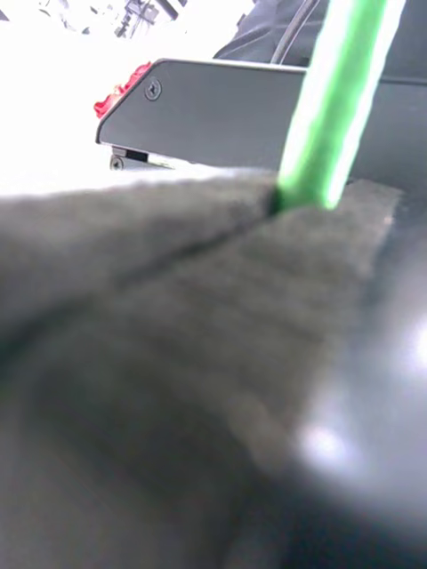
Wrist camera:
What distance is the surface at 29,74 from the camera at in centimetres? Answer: 51.2 centimetres
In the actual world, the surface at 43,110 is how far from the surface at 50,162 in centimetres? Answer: 10.5 centimetres
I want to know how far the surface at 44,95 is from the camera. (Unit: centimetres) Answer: 50.8 centimetres
